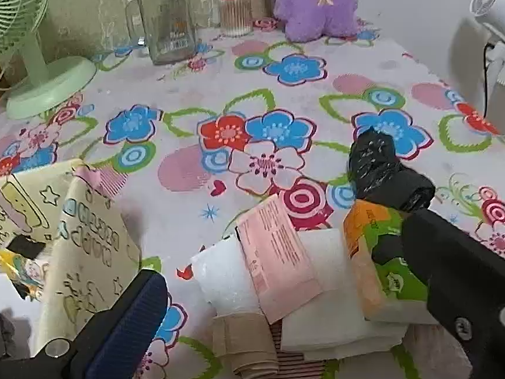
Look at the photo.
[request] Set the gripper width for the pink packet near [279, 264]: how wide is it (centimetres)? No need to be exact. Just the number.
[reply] 4
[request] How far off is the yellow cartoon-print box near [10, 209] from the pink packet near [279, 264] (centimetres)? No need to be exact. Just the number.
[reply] 19
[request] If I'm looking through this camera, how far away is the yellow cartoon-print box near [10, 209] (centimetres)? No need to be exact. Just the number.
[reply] 18
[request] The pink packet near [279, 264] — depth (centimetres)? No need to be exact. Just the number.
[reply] 22
